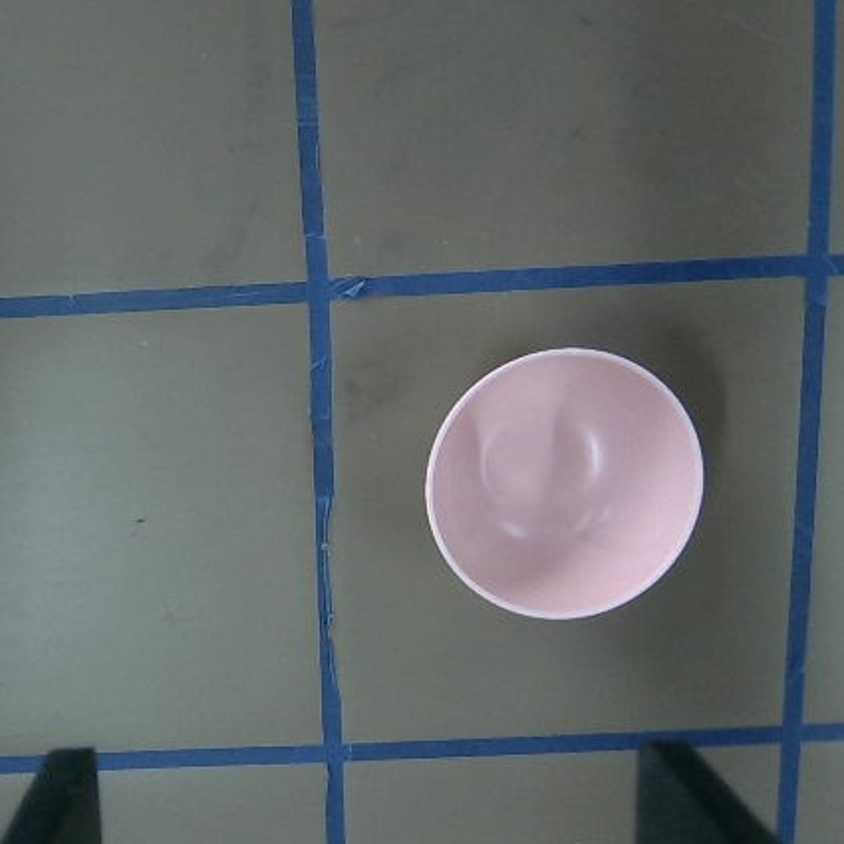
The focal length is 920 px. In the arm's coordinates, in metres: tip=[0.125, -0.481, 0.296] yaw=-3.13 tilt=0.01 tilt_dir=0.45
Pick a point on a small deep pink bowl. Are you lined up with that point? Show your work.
Small deep pink bowl: pixel (564, 469)
Going straight down, the gripper lands at: (329, 490)
Gap right in the image ≈ 0.114 m
Gap up in the image ≈ 0.009 m
Image right, in the arm's axes = (cos(yaw), sin(yaw)) = (cos(-3.13), sin(-3.13)) = (-1.000, -0.012)
Image up, in the arm's axes = (-sin(yaw), cos(yaw)) = (0.012, -1.000)
Move = gap right × image right + gap up × image up = 0.114 × (-1.000, -0.012) + 0.009 × (0.012, -1.000) = (-0.114, -0.010) m
Target = tip + move = (0.125, -0.481) + (-0.114, -0.010) = (0.011, -0.491) m
Length of the move = √((-0.114)² + (-0.010)²) = 0.114 m
Lined up (within 0.02 m)? 0.114 ≥ 0.02, so no
